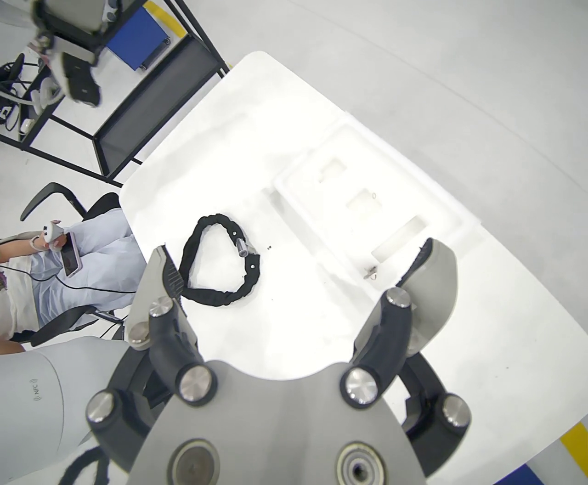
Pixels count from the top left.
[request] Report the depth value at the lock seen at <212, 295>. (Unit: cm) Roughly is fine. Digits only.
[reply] 47
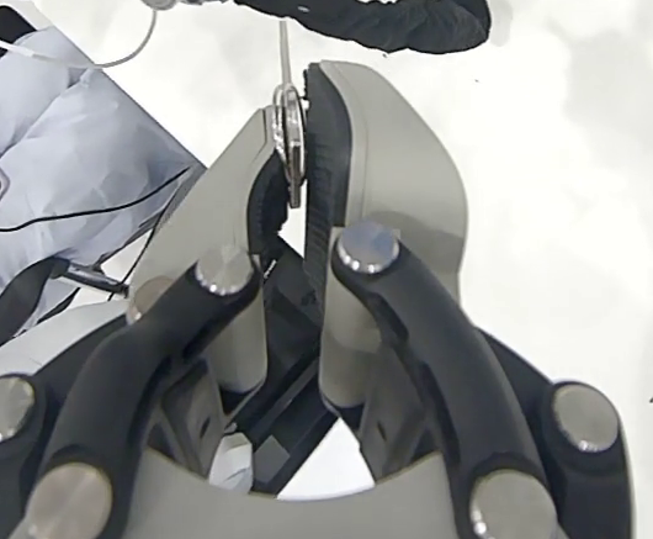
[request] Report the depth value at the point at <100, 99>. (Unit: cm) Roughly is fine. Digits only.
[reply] 76
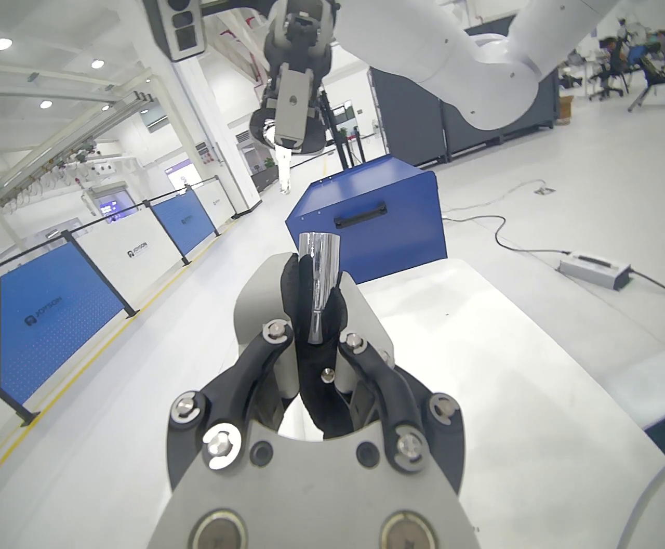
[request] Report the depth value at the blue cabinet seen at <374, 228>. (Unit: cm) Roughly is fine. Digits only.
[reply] 68
